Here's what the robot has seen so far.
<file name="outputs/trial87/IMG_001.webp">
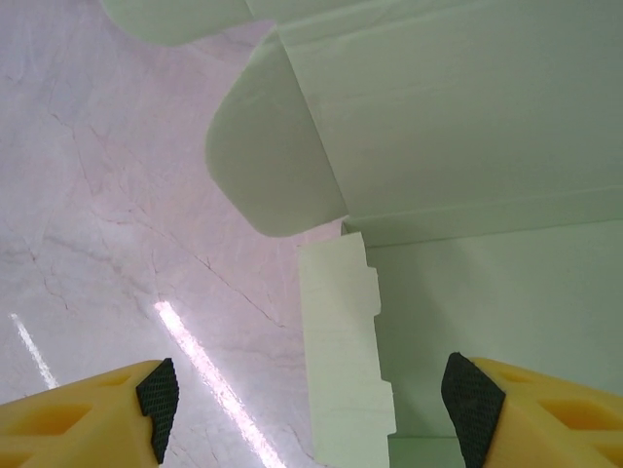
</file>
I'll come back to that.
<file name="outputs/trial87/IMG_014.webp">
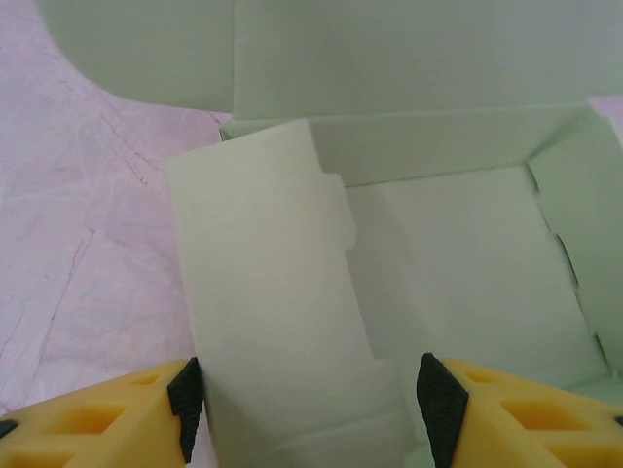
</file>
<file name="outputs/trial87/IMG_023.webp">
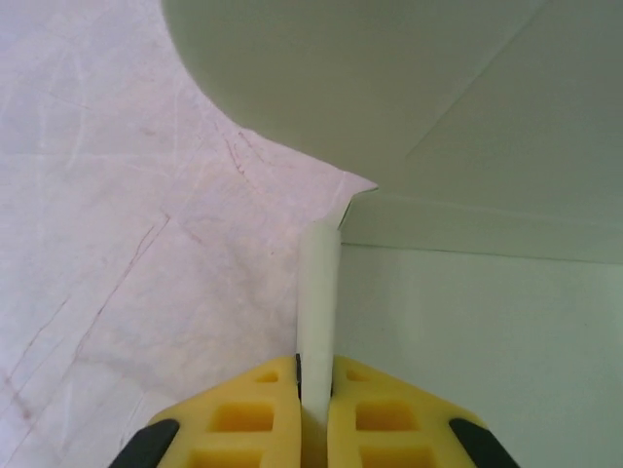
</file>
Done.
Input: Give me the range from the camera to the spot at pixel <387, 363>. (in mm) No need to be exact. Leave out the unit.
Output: 114
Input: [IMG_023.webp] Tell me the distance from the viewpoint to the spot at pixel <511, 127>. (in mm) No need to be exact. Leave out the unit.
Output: 133
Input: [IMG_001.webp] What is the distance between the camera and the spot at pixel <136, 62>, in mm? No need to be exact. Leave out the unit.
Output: 287
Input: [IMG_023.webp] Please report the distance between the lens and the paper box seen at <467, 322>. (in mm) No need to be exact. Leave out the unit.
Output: 124
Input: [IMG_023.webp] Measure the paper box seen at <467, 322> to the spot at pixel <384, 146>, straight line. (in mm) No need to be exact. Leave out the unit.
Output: 63
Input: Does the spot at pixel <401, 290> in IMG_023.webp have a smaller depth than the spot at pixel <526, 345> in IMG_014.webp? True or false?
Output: True
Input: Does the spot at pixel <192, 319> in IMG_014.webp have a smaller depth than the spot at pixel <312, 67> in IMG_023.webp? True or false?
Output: True
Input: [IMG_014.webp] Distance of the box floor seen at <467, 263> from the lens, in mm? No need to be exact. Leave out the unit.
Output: 169
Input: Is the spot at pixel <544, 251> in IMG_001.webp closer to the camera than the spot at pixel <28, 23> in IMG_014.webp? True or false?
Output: False
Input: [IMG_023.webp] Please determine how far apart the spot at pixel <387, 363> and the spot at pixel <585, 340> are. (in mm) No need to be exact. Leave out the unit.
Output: 79
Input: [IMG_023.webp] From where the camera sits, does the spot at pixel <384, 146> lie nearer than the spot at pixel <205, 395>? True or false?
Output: False
